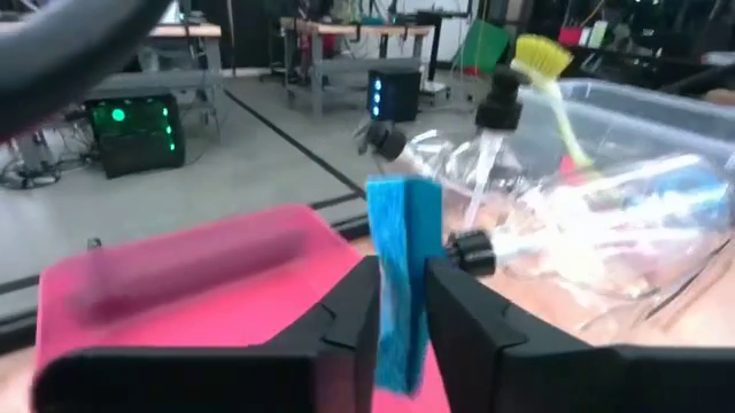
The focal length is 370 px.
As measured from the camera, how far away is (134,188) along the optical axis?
212.7cm

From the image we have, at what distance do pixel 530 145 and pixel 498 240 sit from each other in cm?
28.0

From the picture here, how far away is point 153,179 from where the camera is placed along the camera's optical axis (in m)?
2.245

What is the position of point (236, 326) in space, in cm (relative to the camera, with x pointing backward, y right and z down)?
(-28.2, -10.2, 8.9)

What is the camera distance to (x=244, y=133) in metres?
3.059

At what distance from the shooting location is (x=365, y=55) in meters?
3.798

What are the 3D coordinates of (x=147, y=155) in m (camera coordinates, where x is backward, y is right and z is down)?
(-2.434, -1.466, -0.360)

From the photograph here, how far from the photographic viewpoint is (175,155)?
2.519 m

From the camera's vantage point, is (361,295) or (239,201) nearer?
(361,295)

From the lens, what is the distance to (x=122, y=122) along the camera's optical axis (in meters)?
2.401

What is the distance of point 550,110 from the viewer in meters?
0.411

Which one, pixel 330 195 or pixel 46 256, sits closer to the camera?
pixel 46 256

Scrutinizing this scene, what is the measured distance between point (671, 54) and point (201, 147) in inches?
154.75

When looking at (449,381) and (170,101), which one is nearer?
(449,381)

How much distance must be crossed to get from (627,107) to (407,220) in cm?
53.1

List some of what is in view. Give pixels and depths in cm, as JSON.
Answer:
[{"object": "tray", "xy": [173, 288], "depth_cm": 30.3}]

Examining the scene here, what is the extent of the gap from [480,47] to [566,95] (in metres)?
4.859

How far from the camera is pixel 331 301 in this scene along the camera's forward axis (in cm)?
7.5
